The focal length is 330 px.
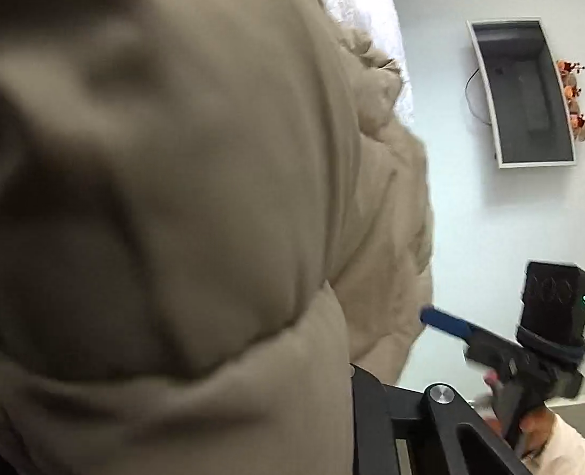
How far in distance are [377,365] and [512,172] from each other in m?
1.548

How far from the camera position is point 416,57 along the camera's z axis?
146.3cm

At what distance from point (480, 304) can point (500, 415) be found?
1469 millimetres

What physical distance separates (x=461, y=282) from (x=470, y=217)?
0.319m

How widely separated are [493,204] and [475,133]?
0.350 m

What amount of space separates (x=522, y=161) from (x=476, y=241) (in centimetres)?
45.5

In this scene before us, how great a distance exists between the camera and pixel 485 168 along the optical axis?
138.2cm

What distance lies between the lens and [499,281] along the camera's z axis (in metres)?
1.396

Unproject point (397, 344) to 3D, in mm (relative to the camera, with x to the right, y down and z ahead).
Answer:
(82, 82, 236)

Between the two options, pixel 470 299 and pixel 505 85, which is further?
pixel 470 299

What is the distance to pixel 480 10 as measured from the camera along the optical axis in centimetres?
122.7

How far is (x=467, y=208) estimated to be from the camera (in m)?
1.436

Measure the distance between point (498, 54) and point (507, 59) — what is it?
5.4cm

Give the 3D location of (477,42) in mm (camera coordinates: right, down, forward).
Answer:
(959, -934, 1243)

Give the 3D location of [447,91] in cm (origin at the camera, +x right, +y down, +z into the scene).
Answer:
(80.9, -71.6, 142.2)

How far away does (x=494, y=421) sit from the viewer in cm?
23.8

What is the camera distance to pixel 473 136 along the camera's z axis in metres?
1.396

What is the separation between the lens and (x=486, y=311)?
1.452 metres

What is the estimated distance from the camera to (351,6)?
1.614 feet
